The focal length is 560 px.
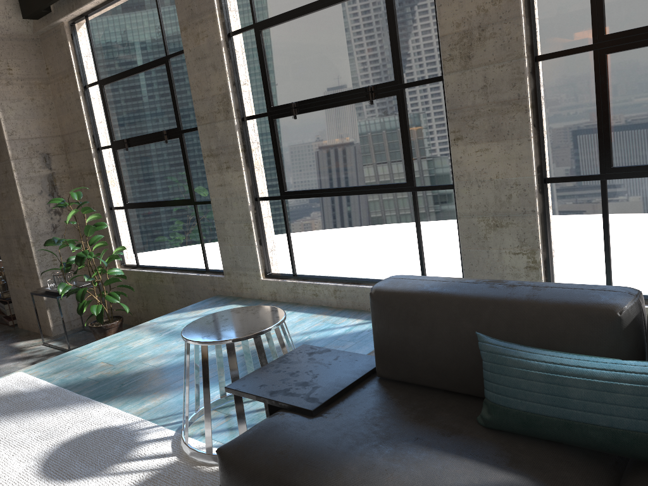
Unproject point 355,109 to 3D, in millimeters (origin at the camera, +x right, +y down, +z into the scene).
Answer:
(207, -868, 3640)

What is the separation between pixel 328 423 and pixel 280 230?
2813 millimetres

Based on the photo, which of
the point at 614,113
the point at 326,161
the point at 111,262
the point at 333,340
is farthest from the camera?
the point at 111,262

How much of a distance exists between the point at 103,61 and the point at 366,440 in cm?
501

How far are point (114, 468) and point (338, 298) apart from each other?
2050 mm

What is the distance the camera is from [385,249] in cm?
375

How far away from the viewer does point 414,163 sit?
3.45 metres

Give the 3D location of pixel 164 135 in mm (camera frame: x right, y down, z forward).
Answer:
(-1414, -949, 4966)

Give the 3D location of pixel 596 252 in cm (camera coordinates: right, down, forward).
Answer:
(140, 5, 289)

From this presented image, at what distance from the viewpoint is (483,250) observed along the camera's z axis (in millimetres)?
3215

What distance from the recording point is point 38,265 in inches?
233

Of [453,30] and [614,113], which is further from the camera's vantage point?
[453,30]

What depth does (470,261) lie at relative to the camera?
3283 millimetres

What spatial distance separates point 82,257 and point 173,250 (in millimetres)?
799

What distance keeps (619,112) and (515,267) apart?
0.94 meters

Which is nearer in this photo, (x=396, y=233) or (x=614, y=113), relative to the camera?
(x=614, y=113)

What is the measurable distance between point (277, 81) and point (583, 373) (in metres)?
3.22

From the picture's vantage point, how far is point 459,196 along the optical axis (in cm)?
323

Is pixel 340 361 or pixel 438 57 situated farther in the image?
pixel 438 57

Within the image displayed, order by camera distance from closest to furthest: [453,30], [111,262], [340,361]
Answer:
[340,361] < [453,30] < [111,262]

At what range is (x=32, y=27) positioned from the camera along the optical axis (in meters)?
5.82

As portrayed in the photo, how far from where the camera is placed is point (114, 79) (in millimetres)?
5303

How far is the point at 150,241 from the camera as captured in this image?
18.2 ft
